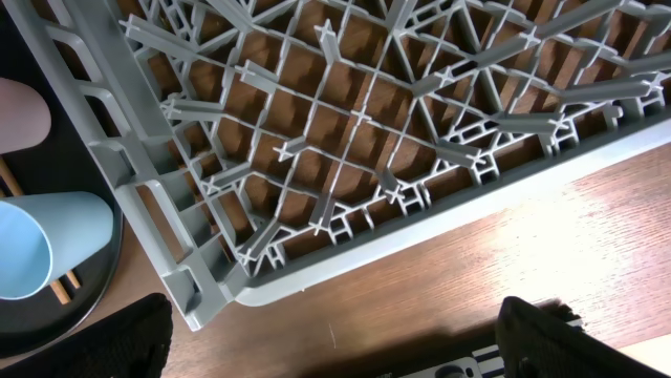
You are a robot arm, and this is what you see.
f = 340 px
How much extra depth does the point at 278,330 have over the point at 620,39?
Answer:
~0.073 meters
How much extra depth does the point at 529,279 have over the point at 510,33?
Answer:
~0.047 meters
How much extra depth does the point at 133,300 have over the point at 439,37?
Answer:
~0.073 meters
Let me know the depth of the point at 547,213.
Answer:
~0.310 meters
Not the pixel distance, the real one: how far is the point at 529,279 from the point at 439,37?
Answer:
~0.238 meters
